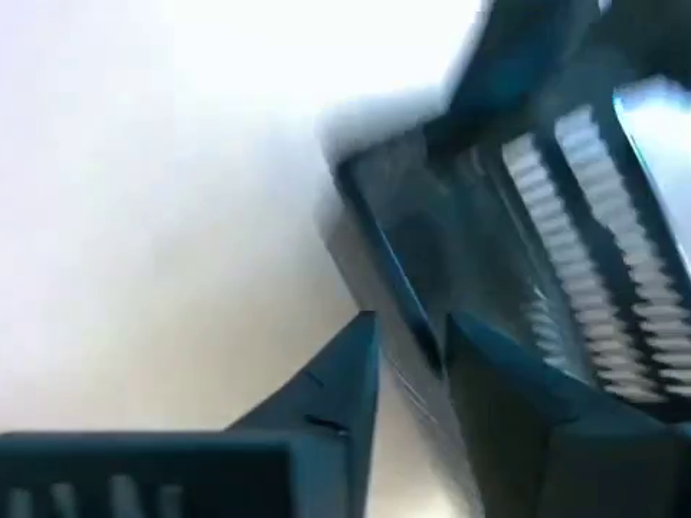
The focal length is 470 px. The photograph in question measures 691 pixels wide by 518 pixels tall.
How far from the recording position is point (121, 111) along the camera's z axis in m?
0.18

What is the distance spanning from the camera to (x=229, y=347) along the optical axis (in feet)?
0.57

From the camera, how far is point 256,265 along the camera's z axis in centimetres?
18.1

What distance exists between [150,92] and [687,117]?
298 mm

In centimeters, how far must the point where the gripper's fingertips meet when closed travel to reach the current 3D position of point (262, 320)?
8.6

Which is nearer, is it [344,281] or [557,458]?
[557,458]

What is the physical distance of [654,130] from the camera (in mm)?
261

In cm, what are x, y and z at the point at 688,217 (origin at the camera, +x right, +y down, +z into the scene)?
(20.0, -2.4, 25.7)

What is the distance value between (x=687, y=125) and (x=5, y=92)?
0.34 meters

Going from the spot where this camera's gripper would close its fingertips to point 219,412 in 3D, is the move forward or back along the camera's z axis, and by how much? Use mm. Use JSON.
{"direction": "forward", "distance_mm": 60}

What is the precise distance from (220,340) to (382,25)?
15.8cm

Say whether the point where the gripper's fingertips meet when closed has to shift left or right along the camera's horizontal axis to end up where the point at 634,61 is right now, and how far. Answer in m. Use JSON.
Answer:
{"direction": "right", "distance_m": 0.047}

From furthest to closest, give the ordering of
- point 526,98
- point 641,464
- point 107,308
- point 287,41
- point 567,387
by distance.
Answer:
point 287,41 → point 107,308 → point 526,98 → point 567,387 → point 641,464

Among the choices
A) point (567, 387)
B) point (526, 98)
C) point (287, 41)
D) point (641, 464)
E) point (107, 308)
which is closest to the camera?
point (641, 464)

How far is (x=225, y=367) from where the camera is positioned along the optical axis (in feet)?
0.56

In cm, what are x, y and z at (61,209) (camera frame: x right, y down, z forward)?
(-9.5, -1.7, 16.5)

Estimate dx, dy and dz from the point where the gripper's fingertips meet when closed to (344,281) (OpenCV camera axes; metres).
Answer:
(-0.020, -0.010, 0.081)

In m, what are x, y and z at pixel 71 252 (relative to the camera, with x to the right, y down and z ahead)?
(-0.091, -0.002, 0.164)

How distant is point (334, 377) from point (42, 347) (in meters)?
0.13

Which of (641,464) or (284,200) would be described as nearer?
(641,464)

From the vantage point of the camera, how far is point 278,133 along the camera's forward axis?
0.19 m

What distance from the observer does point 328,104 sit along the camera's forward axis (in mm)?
202

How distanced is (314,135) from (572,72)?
4.25 inches

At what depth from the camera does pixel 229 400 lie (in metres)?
0.17

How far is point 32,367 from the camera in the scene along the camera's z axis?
155 mm

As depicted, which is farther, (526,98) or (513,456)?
(526,98)

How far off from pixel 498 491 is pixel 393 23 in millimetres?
208
